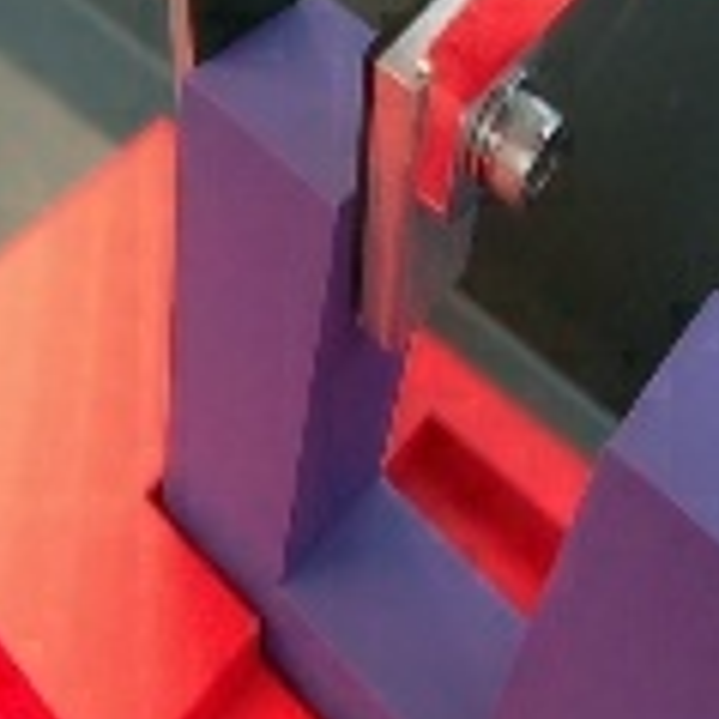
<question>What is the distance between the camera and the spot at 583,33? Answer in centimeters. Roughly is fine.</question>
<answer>25 cm or so.</answer>
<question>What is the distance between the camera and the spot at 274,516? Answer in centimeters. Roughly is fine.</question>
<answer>16 cm or so.</answer>
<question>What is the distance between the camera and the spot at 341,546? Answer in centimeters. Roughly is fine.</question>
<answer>18 cm or so.</answer>
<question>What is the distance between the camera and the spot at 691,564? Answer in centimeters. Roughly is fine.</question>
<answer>11 cm or so.</answer>
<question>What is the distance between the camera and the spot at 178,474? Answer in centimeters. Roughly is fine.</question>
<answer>17 cm or so.</answer>
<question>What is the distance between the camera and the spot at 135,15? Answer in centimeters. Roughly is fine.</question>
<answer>34 cm or so.</answer>
